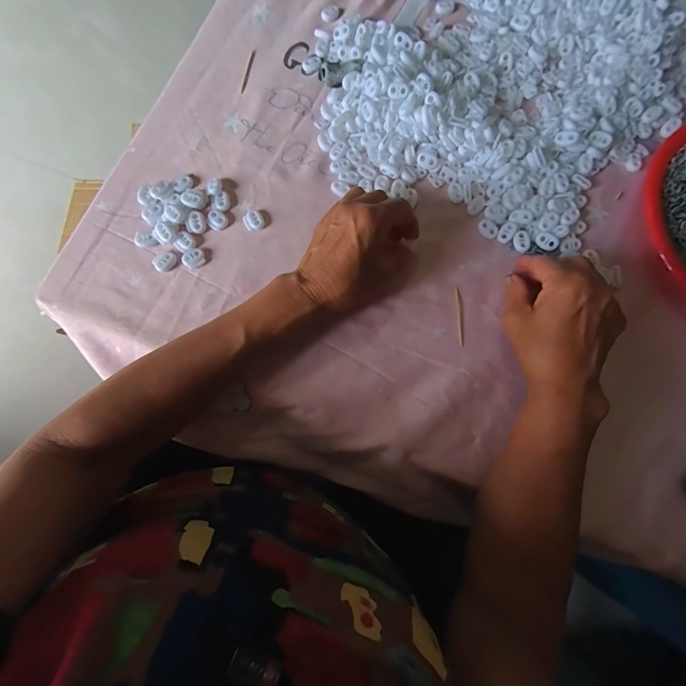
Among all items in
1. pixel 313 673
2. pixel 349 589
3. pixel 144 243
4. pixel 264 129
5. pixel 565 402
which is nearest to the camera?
pixel 313 673

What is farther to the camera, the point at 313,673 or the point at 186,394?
the point at 186,394

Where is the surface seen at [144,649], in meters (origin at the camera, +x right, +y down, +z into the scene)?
(-0.095, 0.147, 0.161)

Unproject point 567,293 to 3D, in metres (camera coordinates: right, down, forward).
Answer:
(0.177, -0.039, 0.265)

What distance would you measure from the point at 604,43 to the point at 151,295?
0.576 m

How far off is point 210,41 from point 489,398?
0.498 metres

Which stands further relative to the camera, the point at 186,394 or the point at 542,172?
the point at 542,172

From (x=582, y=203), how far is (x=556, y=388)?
22.7cm

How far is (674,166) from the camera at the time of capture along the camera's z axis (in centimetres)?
35.8

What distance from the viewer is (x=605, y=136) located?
1.182 ft

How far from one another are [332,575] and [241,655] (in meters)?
0.067

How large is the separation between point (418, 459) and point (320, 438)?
93mm

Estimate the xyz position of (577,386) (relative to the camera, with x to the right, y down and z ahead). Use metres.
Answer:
(0.182, 0.033, 0.261)

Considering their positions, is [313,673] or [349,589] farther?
[349,589]

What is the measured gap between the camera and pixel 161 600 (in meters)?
0.178

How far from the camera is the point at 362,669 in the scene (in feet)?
0.586

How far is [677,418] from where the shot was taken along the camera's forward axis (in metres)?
0.320

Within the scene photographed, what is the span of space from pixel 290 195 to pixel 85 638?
1.198 feet

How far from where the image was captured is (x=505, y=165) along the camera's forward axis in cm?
35.3

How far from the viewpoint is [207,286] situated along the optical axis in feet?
1.106

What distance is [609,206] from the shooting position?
36.3 centimetres

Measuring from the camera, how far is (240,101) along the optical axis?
15.09 inches

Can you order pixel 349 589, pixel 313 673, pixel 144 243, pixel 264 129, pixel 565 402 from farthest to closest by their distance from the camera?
pixel 264 129 > pixel 144 243 > pixel 565 402 > pixel 349 589 > pixel 313 673
